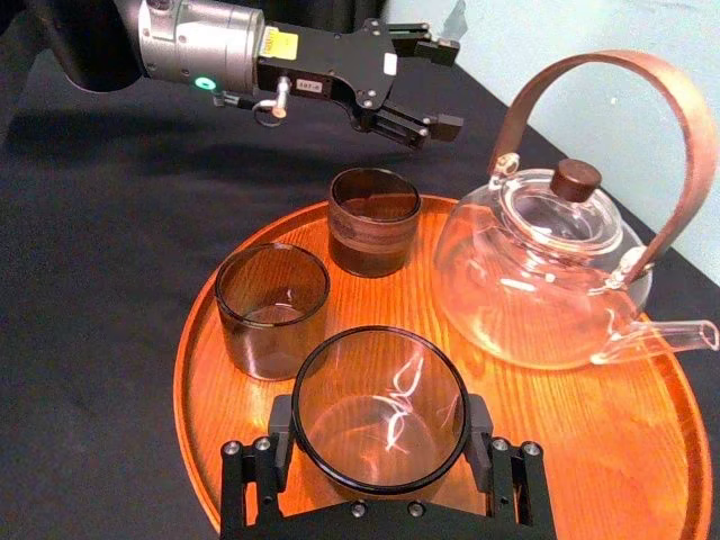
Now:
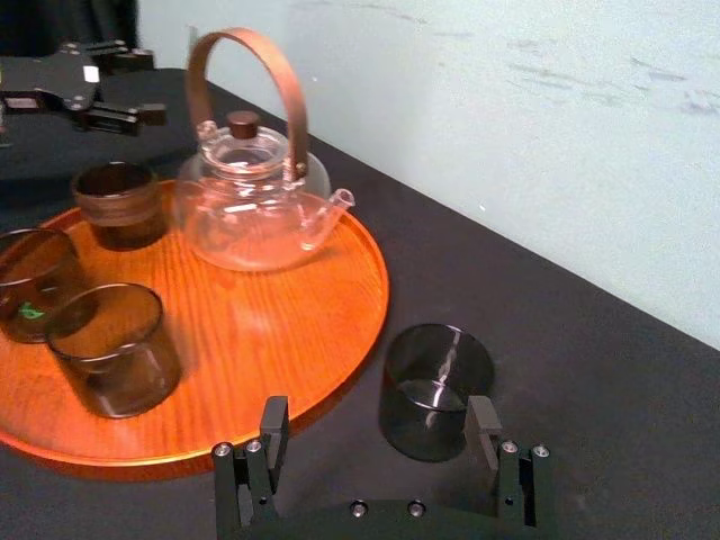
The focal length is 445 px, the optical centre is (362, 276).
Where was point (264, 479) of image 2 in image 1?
on the gripper
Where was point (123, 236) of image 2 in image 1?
[365, 263]
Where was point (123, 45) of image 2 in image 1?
[425, 30]
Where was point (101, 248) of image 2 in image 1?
[334, 262]
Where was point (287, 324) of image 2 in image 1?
[550, 463]
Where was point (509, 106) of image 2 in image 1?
out of view
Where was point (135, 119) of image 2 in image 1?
[426, 132]
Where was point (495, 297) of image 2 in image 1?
out of view
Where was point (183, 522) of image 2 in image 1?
out of view
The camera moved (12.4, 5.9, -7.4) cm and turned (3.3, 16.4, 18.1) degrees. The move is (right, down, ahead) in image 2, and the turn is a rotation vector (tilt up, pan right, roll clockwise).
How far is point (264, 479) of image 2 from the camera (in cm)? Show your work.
Same point in image 1: it moves with the camera, so can't triangulate
Estimated depth ≈ 14.4 cm
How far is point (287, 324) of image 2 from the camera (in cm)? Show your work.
Same point in image 1: (550, 463)
Lens distortion: small
Corrected for the turn = (550, 463) rotated by (-3.3, -16.4, -18.1) degrees = (465, 431)
Shift in x = 465 − 287 = 178 px
Pixels from centre = 465 − 362 = 103 px
Depth = (focal length × move right − pixels from centre × move ahead) / shift = (445 × 12.4 − 103 × (-7.4)) / 178 = (5518 − (-762.2)) / 178 = 6280.2 / 178 = 35.3 cm
